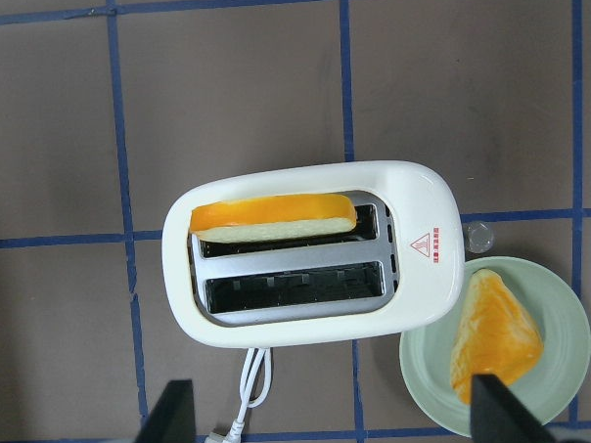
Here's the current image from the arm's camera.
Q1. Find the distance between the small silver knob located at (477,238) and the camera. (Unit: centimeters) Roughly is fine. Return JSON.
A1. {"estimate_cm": 49}

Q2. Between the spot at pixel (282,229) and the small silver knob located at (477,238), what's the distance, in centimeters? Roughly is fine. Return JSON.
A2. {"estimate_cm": 29}

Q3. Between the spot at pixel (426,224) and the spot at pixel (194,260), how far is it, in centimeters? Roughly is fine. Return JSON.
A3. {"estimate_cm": 17}

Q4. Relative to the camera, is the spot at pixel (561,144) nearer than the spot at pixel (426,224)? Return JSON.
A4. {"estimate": false}

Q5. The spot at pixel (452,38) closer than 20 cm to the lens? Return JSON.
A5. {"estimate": false}

